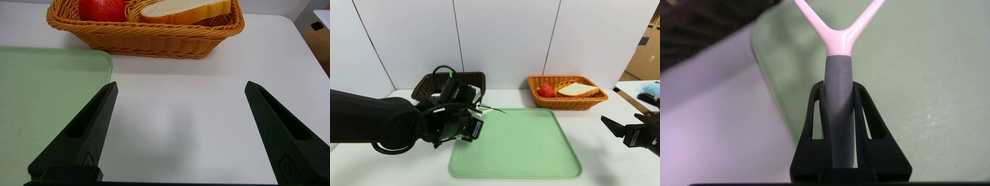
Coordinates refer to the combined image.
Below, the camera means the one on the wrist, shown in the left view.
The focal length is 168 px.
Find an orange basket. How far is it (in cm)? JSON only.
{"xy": [154, 41], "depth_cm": 27.7}
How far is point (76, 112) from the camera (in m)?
0.253
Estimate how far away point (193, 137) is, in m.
0.241
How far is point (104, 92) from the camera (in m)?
0.110
